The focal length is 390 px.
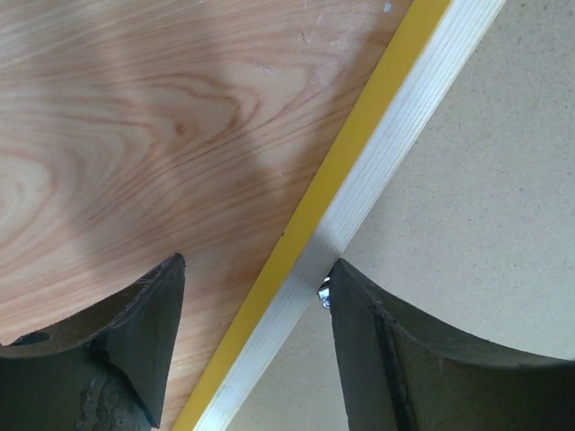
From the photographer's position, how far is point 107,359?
7.0cm

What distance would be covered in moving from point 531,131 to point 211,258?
0.128m

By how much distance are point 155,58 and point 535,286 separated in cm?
19.2

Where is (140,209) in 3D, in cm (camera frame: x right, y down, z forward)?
(-5.3, -0.2, 13.5)

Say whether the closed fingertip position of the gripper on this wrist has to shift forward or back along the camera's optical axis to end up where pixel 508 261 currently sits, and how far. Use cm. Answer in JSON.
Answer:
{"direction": "forward", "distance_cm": 3.0}

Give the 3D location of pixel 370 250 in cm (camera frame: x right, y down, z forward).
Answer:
(3.4, 1.4, 16.2)

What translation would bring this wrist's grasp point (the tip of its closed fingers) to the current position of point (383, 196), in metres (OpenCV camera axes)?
(0.049, -0.026, 0.002)

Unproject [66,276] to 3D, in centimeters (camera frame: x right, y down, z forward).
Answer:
(-8.4, 2.3, 14.1)

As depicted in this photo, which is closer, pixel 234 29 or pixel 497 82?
pixel 234 29

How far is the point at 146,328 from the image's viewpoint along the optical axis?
94mm

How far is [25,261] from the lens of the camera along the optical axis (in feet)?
0.440

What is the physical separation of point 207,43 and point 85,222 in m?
0.074

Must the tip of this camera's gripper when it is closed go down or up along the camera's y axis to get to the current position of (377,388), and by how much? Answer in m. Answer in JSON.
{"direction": "down", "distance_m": 0.021}

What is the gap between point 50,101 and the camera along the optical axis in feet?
0.365

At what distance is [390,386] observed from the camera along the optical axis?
0.269 feet

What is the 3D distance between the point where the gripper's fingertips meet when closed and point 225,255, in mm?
13

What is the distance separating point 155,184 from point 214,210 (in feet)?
0.075

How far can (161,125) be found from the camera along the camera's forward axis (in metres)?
0.123

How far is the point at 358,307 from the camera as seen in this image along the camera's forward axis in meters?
0.108

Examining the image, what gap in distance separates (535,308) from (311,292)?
126 mm

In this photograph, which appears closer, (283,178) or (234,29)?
(234,29)

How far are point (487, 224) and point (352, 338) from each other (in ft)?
0.293

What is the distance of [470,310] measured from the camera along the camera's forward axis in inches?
7.43

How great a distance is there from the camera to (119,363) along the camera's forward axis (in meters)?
0.075

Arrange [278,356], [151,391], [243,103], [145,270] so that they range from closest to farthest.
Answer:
[151,391] < [243,103] < [145,270] < [278,356]

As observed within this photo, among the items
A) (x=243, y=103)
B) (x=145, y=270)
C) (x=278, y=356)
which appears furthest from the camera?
(x=278, y=356)
